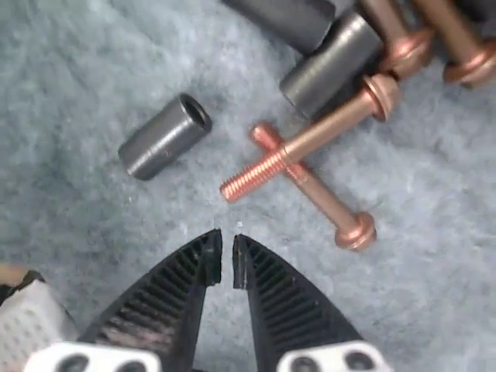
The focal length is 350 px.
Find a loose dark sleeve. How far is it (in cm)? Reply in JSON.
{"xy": [164, 136], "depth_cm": 13.3}
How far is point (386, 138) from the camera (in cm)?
14.5
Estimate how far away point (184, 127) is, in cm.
13.0
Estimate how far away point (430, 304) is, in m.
0.196
